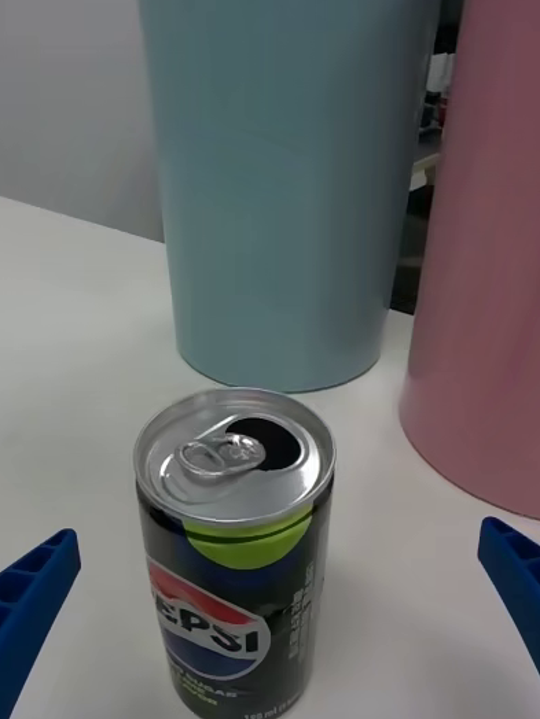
- Is a can in the frame? Return a boolean.
- true
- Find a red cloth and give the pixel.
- not visible
